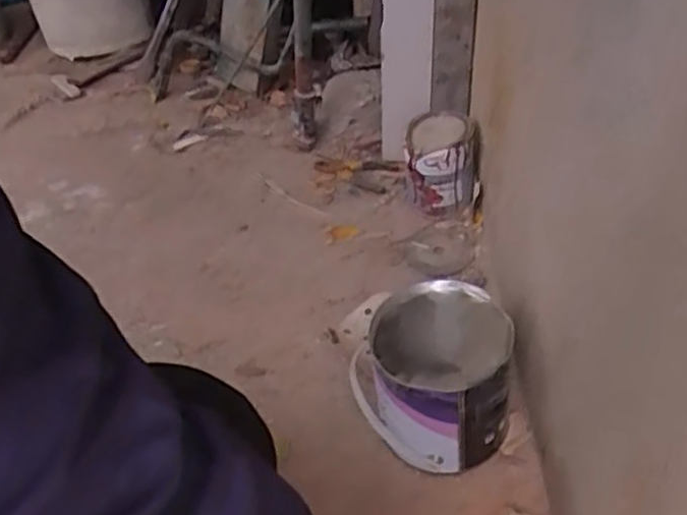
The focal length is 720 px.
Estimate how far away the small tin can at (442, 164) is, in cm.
113.3
